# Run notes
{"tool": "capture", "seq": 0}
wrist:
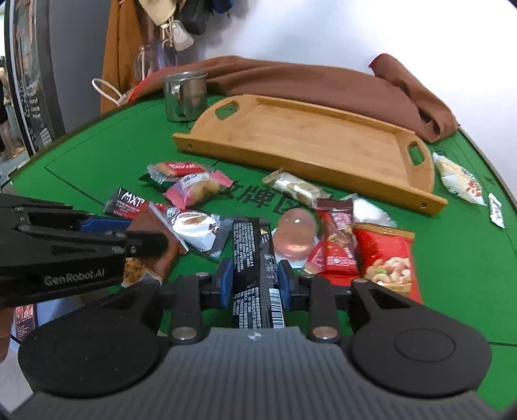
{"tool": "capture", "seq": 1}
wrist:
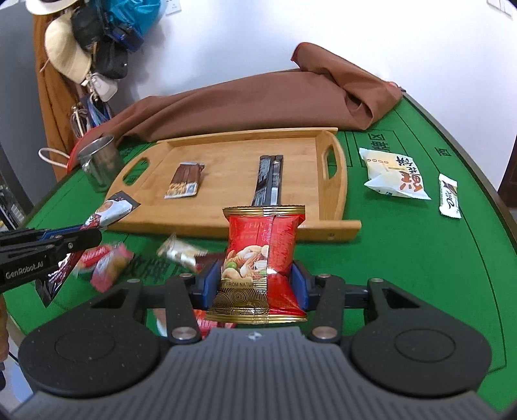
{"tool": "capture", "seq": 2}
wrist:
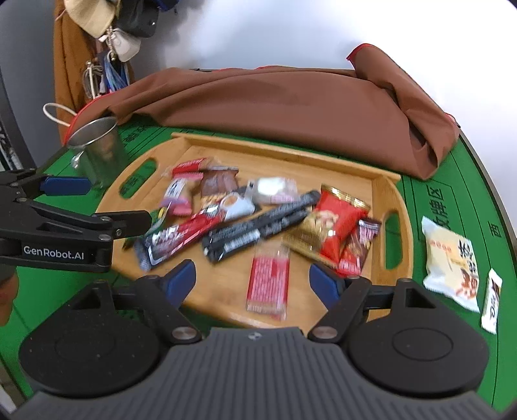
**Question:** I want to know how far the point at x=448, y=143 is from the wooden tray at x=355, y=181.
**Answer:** I'd say 241 millimeters.

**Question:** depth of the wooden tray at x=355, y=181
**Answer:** It's about 322 millimeters away.

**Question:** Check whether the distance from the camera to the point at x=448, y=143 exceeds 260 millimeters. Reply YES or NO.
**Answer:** YES

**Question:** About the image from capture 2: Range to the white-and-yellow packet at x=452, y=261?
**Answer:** About 202 millimeters.

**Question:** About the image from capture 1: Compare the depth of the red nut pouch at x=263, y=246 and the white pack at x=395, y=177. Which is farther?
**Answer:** The white pack.

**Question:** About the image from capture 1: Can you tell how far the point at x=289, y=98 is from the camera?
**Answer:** The camera is 502 millimeters from the point at x=289, y=98.

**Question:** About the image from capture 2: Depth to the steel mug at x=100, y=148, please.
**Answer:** The depth is 295 millimeters.

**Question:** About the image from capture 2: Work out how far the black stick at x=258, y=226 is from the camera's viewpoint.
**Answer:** About 251 millimeters from the camera.

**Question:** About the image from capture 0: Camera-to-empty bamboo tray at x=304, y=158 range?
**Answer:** It's about 275 millimeters away.

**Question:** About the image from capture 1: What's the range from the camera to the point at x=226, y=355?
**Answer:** I'd estimate 49 millimeters.

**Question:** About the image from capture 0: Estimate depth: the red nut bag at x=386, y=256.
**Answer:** Its depth is about 159 millimeters.

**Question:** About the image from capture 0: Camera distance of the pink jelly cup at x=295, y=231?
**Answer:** 190 millimeters.

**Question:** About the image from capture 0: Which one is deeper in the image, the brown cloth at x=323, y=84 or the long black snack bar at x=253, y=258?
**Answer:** Probably the brown cloth.

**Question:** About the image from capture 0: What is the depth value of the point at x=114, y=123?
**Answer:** Its depth is about 458 millimeters.

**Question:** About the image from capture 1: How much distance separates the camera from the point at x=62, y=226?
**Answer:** I'd say 357 millimeters.

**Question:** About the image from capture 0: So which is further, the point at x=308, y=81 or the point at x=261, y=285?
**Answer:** The point at x=308, y=81 is deeper.

